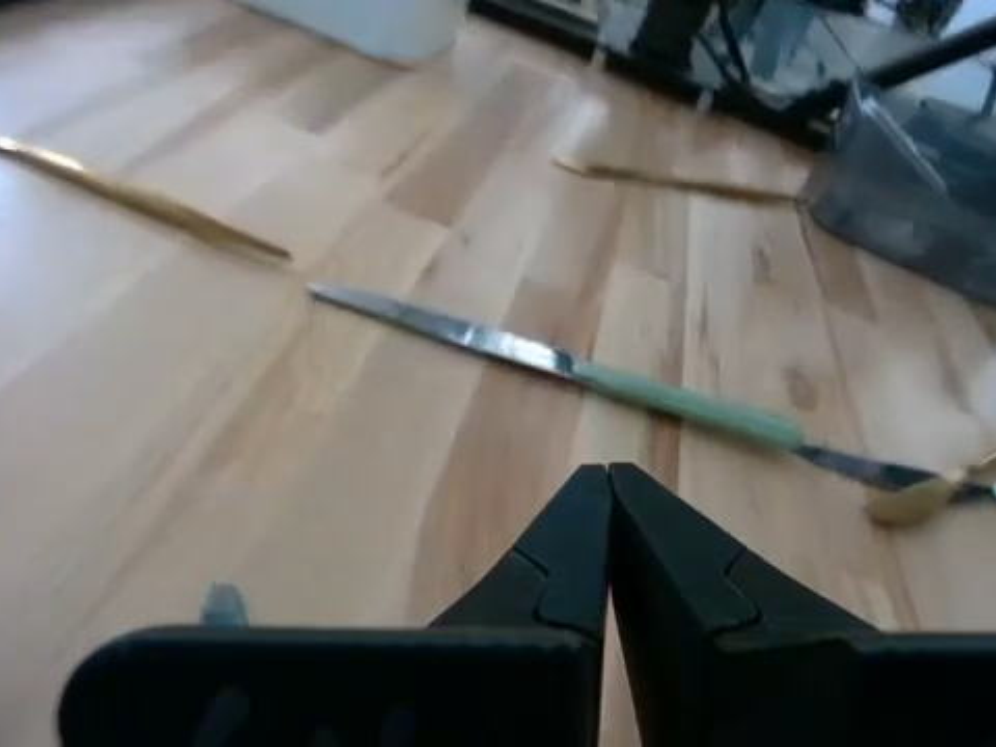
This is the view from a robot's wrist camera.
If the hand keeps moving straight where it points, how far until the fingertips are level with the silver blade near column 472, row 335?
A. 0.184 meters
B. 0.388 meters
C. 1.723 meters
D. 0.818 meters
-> A
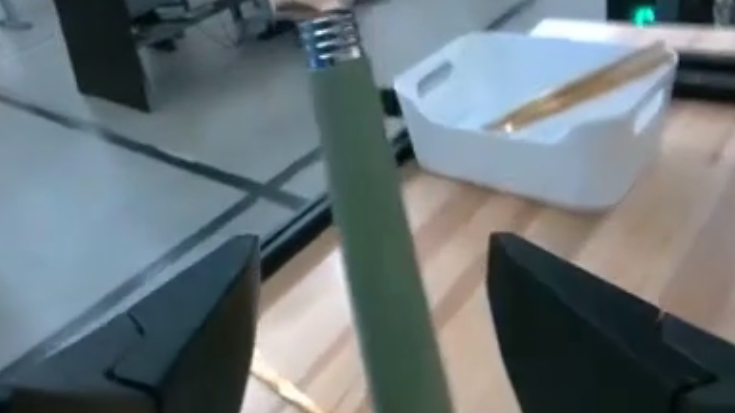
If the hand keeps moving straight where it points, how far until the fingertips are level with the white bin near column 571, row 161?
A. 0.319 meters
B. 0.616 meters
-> A
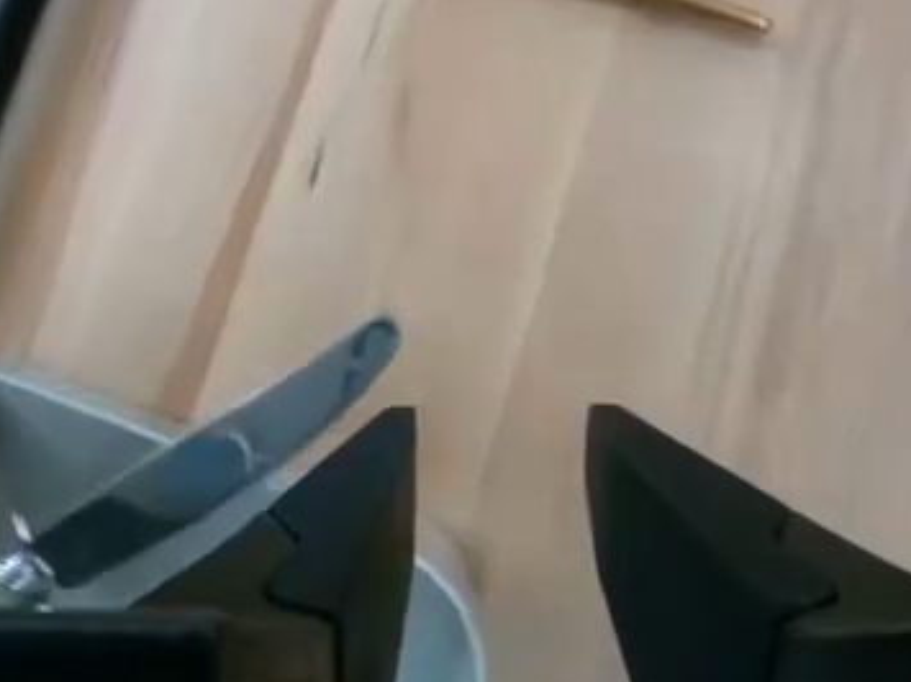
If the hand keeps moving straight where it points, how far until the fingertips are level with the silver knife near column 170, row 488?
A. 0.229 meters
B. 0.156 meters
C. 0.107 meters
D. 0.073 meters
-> D
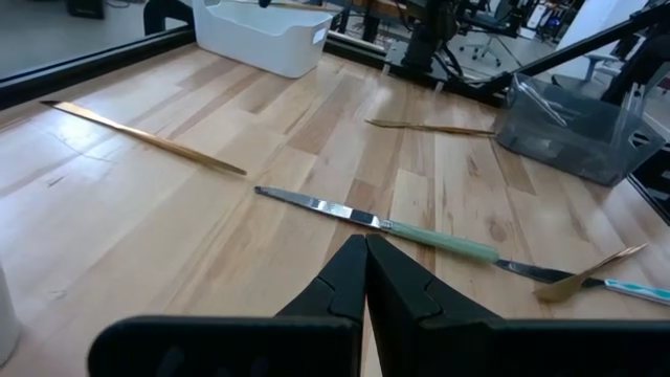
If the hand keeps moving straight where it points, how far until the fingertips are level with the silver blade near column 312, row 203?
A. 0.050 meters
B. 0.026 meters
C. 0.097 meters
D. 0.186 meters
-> D
